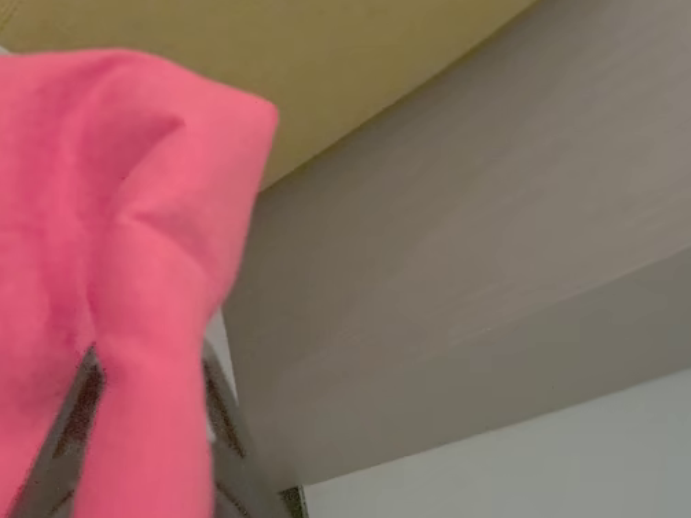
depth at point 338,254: 554 mm
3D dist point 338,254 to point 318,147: 85 mm
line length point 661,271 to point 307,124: 243 mm
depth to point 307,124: 522 mm
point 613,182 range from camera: 473 mm
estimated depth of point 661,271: 473 mm
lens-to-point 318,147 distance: 552 mm
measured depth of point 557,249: 480 mm
